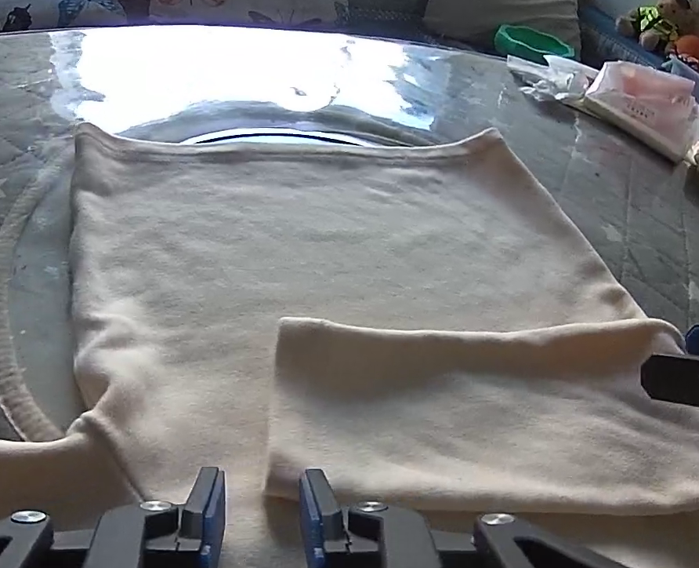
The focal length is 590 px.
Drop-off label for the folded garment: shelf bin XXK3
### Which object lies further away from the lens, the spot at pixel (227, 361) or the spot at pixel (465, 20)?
the spot at pixel (465, 20)

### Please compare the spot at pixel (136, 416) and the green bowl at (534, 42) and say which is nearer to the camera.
the spot at pixel (136, 416)

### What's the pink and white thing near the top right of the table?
A soft plastic package, possibly tissues

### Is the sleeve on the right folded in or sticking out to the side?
The right sleeve is folded in across the body of the garment.

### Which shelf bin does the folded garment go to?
Bin XXK3

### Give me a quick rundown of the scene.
A cream garment is laid out on a shiny grey table, with a sleeve folded across it. Dark gripper parts show along the bottom and at the right edge. Behind it are a green bowl-like item, a pink and white package, and some cushions and soft toys.

